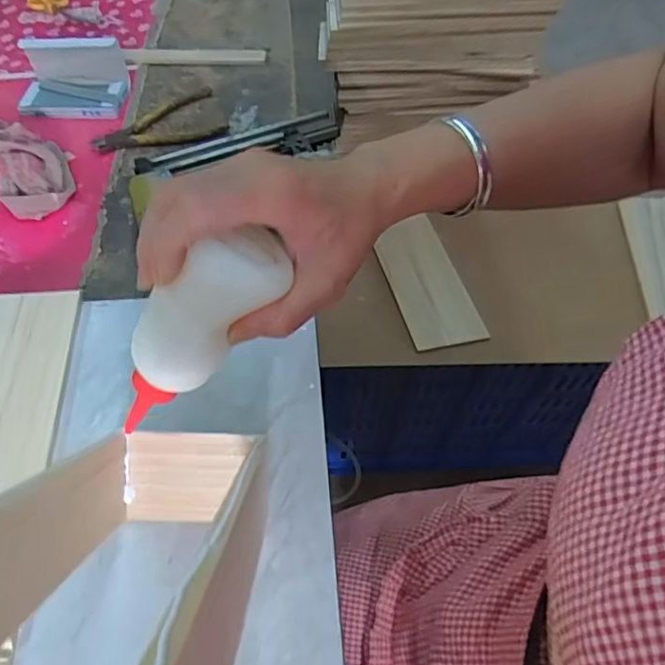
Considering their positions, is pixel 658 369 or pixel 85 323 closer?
pixel 658 369

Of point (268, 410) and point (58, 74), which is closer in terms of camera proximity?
point (268, 410)

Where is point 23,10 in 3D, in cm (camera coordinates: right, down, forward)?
(-47.4, -49.3, 79.0)

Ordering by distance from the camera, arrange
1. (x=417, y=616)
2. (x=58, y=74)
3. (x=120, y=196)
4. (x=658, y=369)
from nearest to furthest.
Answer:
(x=658, y=369) → (x=417, y=616) → (x=120, y=196) → (x=58, y=74)

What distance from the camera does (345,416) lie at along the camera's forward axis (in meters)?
0.891

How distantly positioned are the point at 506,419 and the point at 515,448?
0.126m

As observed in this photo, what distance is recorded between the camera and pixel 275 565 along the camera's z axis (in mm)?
349

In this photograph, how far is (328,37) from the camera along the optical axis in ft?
2.498

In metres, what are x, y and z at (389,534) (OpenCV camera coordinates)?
(0.041, 0.157, 0.442)

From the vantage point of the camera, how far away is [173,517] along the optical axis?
351 millimetres

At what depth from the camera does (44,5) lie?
30.44 inches

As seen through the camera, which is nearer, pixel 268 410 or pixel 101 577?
pixel 101 577

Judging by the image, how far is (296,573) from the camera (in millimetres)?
348

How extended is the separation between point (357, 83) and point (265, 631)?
727 millimetres

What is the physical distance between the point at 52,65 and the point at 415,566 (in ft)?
2.308

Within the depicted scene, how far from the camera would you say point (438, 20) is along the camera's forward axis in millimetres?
752

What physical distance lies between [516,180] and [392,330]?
0.411 m

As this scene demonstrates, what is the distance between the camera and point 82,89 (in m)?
0.648

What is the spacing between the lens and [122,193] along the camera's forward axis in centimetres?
56.4

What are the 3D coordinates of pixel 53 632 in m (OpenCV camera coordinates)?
(-0.168, 0.181, 0.313)

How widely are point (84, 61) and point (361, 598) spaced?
0.678 m

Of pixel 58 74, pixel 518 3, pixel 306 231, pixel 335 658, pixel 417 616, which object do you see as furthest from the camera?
pixel 518 3

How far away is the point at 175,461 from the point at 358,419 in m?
0.577
